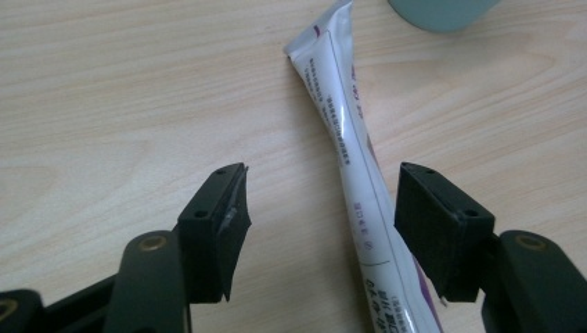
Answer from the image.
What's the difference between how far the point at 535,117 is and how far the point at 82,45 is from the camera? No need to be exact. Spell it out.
thirty-five millimetres
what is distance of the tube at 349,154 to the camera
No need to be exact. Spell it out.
one hundred twenty-seven millimetres
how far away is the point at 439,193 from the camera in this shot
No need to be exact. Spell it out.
seventy-nine millimetres
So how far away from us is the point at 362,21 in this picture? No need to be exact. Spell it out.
one hundred eighty-two millimetres
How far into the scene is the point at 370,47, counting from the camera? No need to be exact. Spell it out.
one hundred seventy-nine millimetres
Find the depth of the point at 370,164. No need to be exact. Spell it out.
one hundred twenty-eight millimetres
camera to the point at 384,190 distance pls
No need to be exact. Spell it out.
one hundred twenty-eight millimetres
